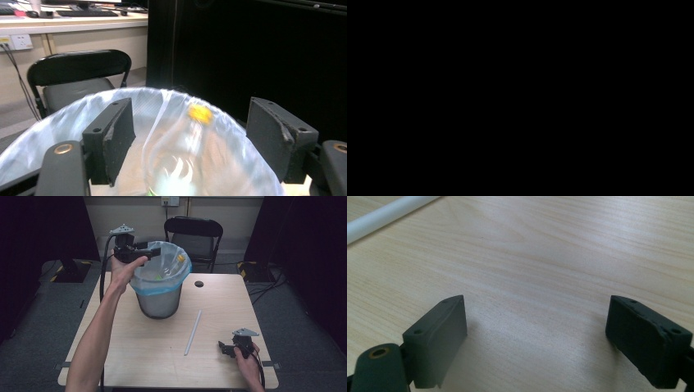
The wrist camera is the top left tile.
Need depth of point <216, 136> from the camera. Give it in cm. Maybe 24 cm.
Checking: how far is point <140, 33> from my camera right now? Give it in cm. It's roughly 166 cm from the lens.
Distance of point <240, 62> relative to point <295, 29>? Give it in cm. Just about 38 cm.
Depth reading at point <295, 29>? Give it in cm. I'd say 99 cm.
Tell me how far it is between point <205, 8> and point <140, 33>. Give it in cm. ~65 cm
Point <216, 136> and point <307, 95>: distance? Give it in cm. 112 cm
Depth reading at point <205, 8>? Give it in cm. 133 cm or so.
